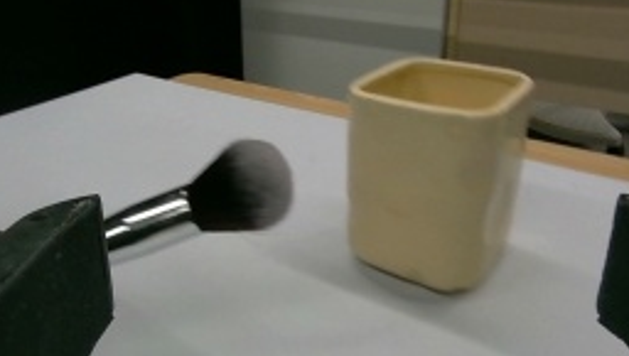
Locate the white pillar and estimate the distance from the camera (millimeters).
I'd need a view that shows the white pillar, and this one doesn't.
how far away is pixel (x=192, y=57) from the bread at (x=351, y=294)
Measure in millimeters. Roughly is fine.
I can't find the bread in this picture.
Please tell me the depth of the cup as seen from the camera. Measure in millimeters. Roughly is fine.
261 millimeters.
